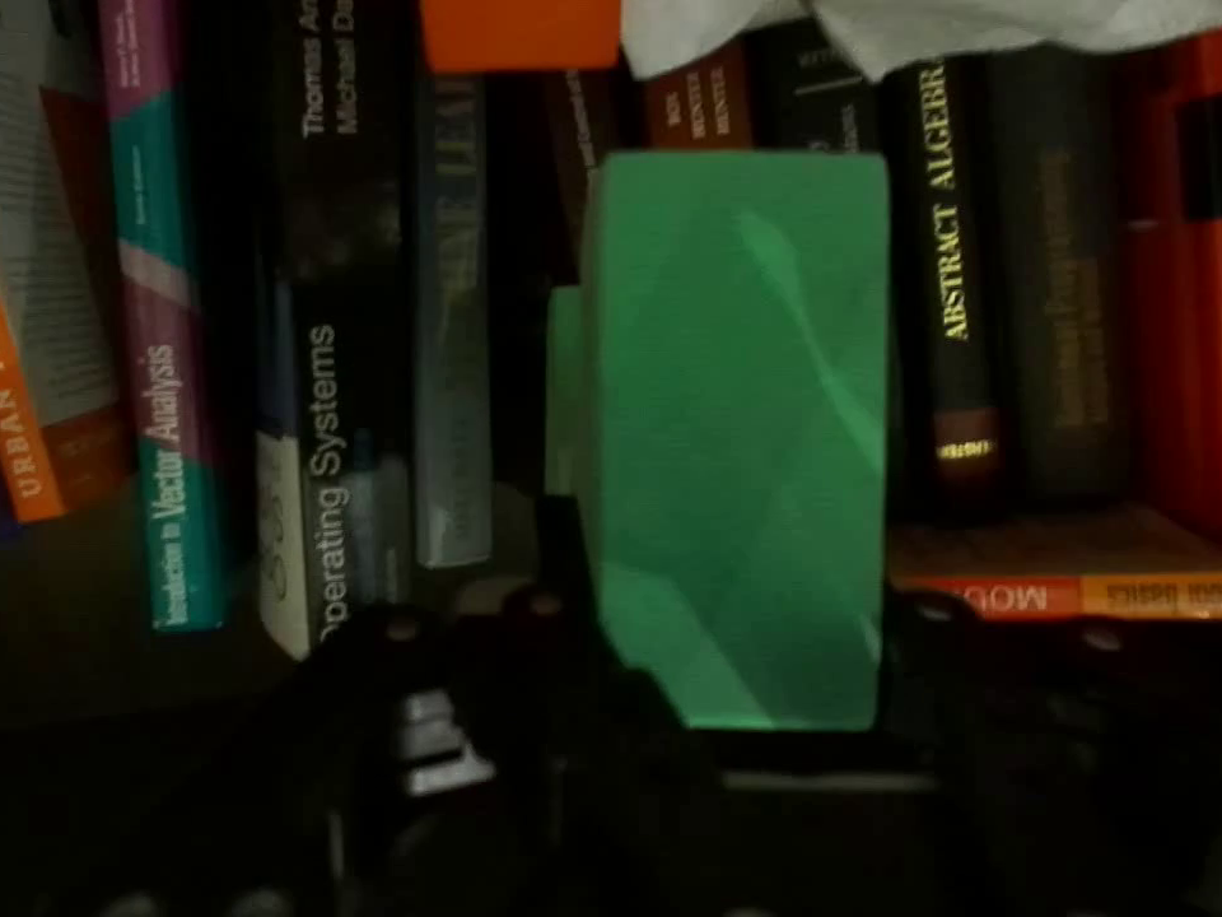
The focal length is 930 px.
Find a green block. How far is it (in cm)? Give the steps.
Position in the image: (738, 420)
Opposite edges: (729, 152), (729, 731)
Span in the image = 731 − 152 = 579 px
Physical span ≈ 7.5 cm
Depth = focal length × physical span / span in the image = 930 × 7.5 / 579 = 12.0 cm
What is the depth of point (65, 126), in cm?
30.2
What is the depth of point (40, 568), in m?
0.53
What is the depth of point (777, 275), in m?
0.12
